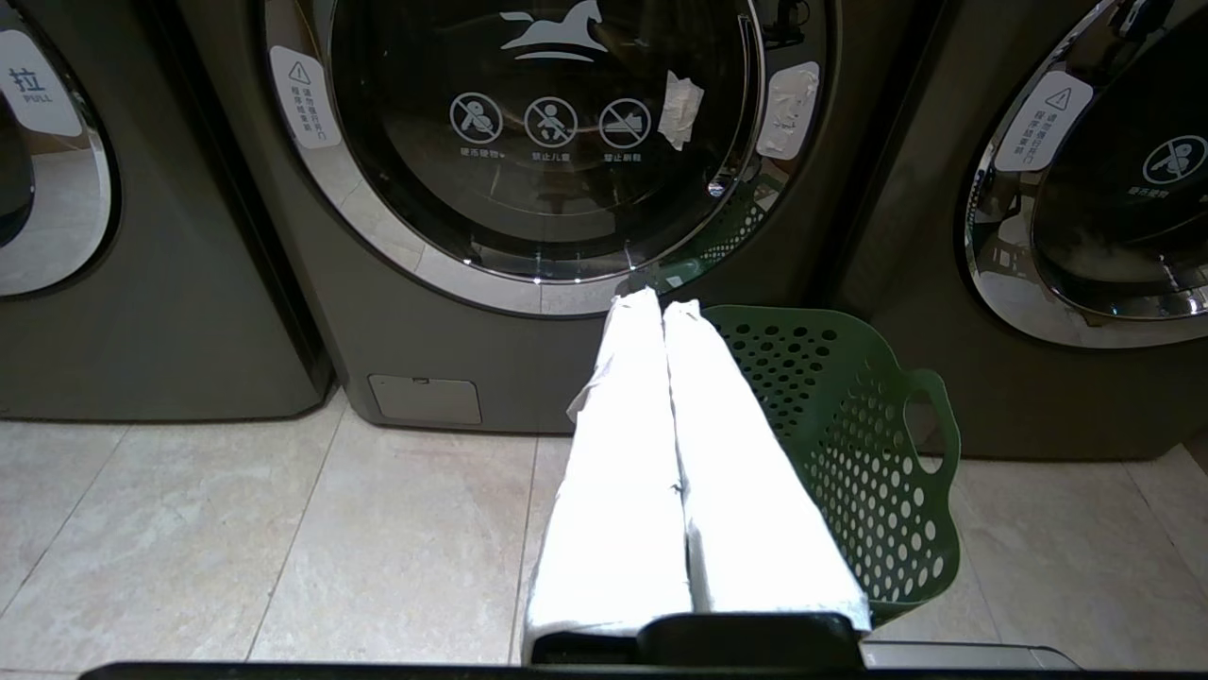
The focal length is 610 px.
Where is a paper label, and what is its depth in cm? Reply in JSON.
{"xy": [299, 78], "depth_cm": 56.5}
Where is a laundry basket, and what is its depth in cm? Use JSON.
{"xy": [832, 388], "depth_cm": 84.4}
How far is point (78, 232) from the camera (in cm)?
70.0
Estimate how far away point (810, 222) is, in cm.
72.4
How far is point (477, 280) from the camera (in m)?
0.740
